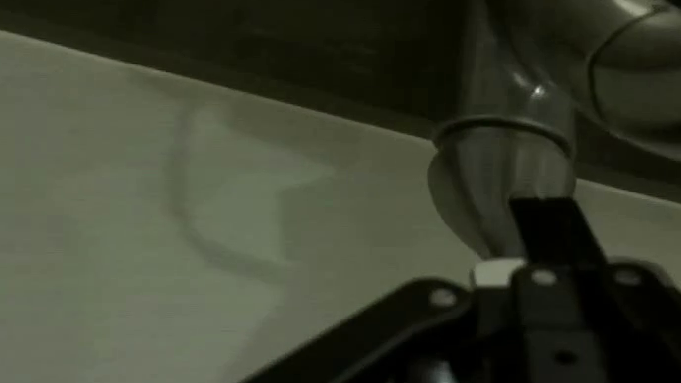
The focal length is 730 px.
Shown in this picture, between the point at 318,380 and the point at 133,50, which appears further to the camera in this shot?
the point at 133,50

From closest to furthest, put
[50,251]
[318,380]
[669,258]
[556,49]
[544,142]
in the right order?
[318,380]
[556,49]
[544,142]
[50,251]
[669,258]

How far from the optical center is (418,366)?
0.112 metres

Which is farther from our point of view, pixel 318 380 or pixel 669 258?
pixel 669 258

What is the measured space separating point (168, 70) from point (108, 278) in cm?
9.8

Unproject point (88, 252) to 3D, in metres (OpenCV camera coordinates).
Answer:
(-0.109, 0.026, 0.331)

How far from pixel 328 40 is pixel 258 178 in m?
0.074

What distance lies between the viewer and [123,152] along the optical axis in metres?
0.342

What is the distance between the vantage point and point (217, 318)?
13.17 inches

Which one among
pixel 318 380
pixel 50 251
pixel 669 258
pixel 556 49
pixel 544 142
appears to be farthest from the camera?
pixel 669 258

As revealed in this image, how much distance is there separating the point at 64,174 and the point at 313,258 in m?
0.116

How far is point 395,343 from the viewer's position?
107 millimetres

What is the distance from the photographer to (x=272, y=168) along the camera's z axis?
1.151 feet

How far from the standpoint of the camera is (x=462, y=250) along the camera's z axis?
14.10 inches

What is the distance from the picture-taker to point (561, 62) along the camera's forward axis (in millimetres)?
183

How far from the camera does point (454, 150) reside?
243mm

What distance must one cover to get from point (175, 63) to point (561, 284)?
0.851ft

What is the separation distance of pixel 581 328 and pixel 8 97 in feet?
0.994

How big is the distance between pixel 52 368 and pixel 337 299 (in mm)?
123

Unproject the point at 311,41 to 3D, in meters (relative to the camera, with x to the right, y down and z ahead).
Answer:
(-0.013, -0.072, 0.350)

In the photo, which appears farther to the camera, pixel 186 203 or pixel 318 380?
pixel 186 203

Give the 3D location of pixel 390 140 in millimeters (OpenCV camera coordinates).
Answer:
(25, -26, 362)

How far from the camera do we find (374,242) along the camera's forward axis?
352mm
